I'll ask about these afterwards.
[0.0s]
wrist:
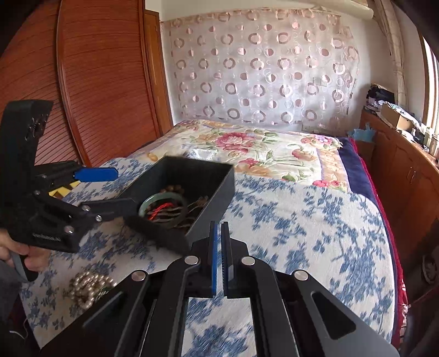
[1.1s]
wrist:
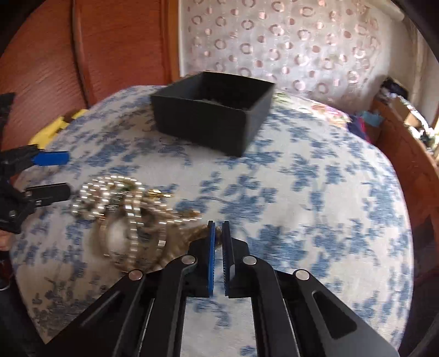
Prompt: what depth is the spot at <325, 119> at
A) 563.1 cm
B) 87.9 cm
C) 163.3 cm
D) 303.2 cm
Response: B

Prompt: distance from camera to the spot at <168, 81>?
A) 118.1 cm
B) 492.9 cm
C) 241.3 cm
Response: A

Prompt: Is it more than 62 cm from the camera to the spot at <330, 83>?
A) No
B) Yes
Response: B

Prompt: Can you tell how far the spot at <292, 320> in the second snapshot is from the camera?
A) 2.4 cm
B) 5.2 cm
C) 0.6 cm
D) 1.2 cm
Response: B

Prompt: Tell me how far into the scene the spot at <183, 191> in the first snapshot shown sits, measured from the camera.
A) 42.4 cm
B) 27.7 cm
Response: B

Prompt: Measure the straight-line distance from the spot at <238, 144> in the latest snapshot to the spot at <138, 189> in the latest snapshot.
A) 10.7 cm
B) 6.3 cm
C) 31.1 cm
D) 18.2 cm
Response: A

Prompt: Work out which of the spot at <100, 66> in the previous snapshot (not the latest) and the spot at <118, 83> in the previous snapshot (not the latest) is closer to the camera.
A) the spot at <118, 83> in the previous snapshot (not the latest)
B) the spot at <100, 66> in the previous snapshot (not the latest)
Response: B

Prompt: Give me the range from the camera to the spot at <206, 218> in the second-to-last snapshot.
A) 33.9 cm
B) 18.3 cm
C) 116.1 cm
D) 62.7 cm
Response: B

